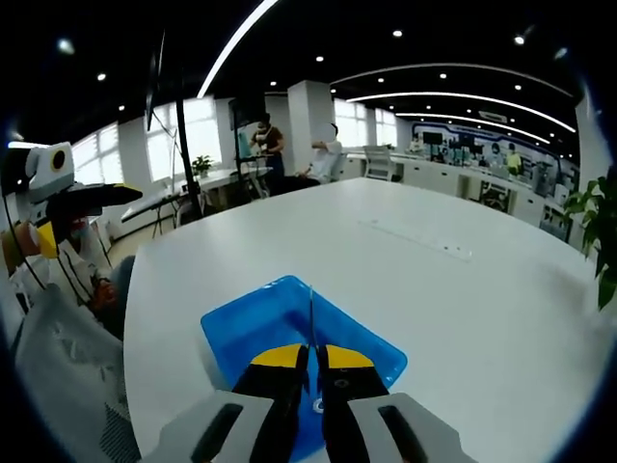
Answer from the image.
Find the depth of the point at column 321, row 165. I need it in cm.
211.4 centimetres

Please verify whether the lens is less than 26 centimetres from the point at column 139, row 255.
no

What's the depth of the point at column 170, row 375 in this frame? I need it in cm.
15.7 centimetres

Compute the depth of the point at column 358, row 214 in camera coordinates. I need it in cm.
56.9 centimetres

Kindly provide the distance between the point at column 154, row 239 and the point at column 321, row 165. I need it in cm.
190.5 centimetres

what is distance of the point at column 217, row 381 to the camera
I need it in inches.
6.4 inches

